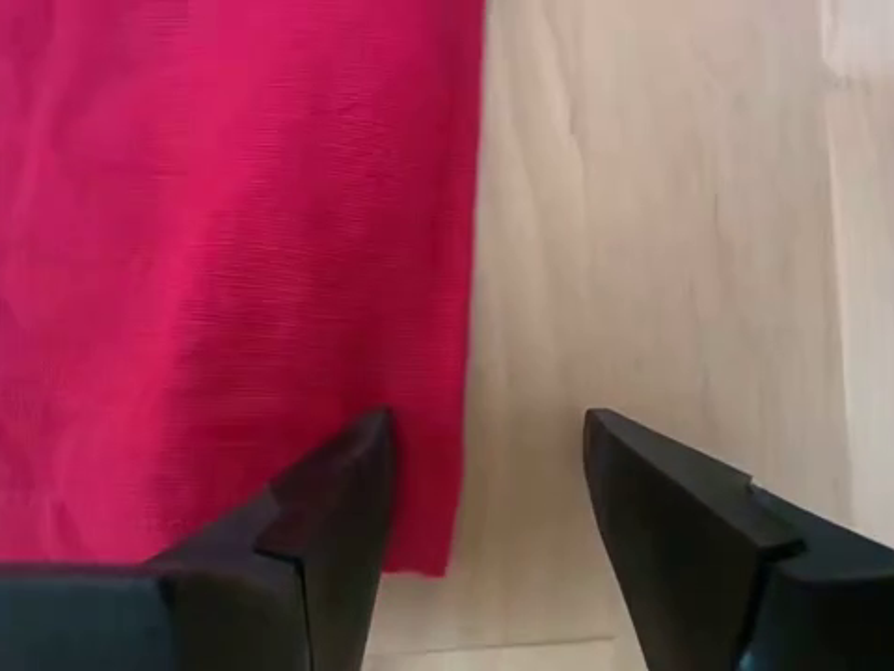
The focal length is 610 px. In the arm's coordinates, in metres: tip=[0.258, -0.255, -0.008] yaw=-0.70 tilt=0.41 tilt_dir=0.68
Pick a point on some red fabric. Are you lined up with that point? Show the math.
Red fabric: pixel (151, 179)
Spot straight below the gripper: (479, 440)
Error right in the image ≈ -0.063 m
Error up in the image ≈ 0.050 m
Image right, in the arm's axes = (cos(yaw), sin(yaw)) = (cos(-0.70), sin(-0.70)) = (0.765, -0.644)
Image up, in the arm's axes = (-sin(yaw), cos(yaw)) = (0.644, 0.765)
Move = error right × image right + error up × image up = -0.063 × (0.765, -0.644) + 0.050 × (0.644, 0.765) = (-0.016, 0.079) m
New position = tip + move = (0.258, -0.255) + (-0.016, 0.079) = (0.242, -0.176) m
Distance to move = √((-0.016)² + 0.079²) = 0.081 m
Lined up (within 0.02 m)? 0.081 ≥ 0.02, so no
